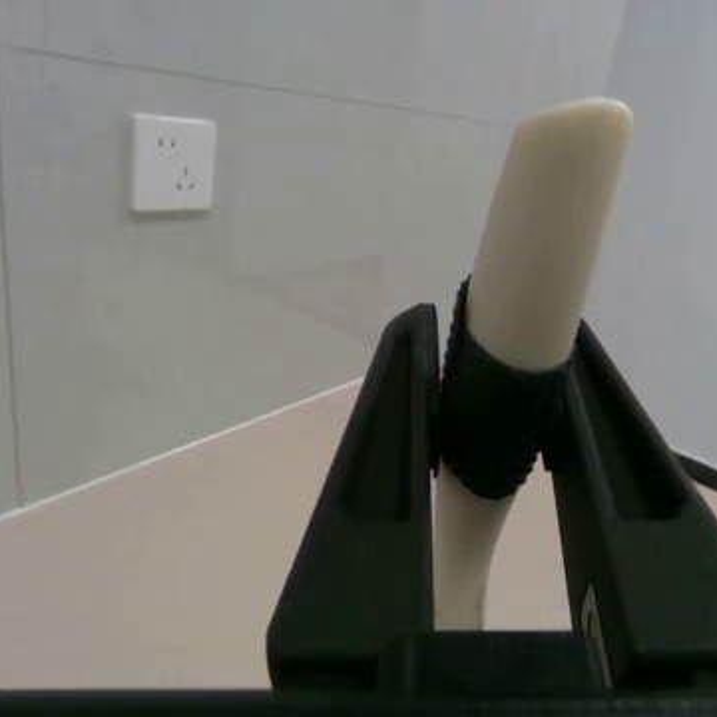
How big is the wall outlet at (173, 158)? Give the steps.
Real span ≈ 8.4 cm
Edge pixels: (171, 209), (175, 118)
Span in pixels = √((175 - 171)² + (209 - 118)²) = 91 px
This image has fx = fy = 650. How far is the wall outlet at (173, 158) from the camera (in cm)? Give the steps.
Distance from the camera = focal length · real span / span in pixels = 650 · 8.4 / 91 = 60.0 cm
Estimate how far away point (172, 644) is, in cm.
50.8
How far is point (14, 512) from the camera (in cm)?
58.9
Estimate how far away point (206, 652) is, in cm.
50.8
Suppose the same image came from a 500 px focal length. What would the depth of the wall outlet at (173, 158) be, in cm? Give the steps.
Distance from the camera = focal length · real span / span in pixels = 500 · 8.4 / 91 = 46.2 cm
